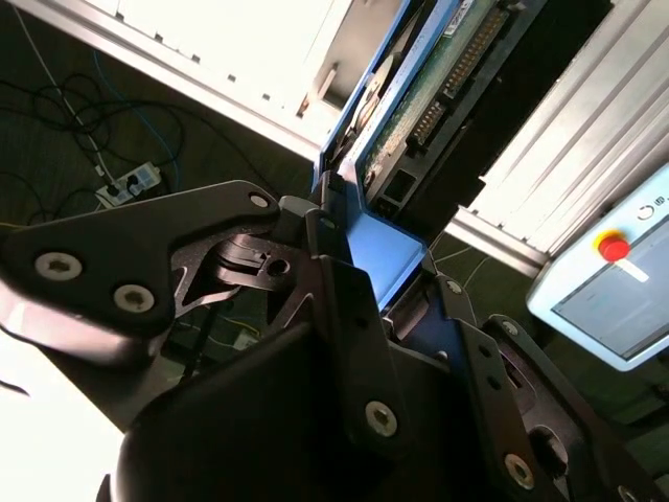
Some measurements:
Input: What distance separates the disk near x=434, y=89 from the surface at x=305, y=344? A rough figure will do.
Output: Roughly 0.09 m
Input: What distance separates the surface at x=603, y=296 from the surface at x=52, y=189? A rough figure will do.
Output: Roughly 1.59 m
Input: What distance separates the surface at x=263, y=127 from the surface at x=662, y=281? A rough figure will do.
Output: Roughly 0.52 m
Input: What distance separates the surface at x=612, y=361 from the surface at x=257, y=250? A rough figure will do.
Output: Roughly 0.65 m
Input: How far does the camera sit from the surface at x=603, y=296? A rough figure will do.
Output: Roughly 0.52 m
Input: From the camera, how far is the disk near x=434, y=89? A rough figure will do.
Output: Roughly 0.12 m
